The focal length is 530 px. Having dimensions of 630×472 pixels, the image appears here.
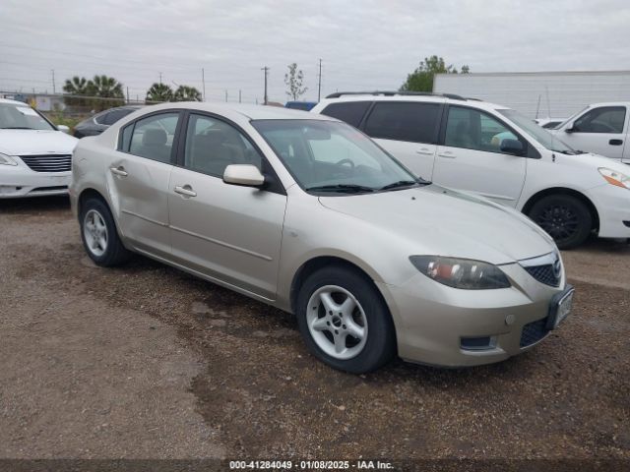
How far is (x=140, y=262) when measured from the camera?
524 centimetres

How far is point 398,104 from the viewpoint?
7.11 metres

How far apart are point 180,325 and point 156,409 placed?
1.10 meters

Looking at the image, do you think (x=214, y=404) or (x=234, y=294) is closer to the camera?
(x=214, y=404)

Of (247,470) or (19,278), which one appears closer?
(247,470)

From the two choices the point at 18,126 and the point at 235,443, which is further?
the point at 18,126

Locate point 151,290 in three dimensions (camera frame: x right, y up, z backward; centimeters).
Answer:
(-140, -47, -455)

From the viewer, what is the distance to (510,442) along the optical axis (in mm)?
2658

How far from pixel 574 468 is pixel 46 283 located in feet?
13.8

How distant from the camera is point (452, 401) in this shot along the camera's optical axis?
3.00 meters

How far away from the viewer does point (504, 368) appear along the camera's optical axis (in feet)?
11.1

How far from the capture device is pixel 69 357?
3328 millimetres

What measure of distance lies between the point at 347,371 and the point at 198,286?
198 cm

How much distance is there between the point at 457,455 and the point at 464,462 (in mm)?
51

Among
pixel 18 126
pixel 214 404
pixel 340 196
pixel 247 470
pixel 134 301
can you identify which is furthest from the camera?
pixel 18 126

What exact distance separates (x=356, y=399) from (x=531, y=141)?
182 inches

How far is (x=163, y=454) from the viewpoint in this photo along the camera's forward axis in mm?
2479

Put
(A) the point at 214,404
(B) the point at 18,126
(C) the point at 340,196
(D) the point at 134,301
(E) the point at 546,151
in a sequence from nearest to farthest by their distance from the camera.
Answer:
(A) the point at 214,404, (C) the point at 340,196, (D) the point at 134,301, (E) the point at 546,151, (B) the point at 18,126

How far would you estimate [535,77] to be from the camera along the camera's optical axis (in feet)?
65.8

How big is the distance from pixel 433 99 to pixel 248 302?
4.04 meters

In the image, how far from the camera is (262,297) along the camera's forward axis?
365cm

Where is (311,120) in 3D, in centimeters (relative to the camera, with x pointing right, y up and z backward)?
(-3, 95, -438)

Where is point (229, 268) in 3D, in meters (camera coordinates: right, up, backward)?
(-0.61, -0.23, -3.79)
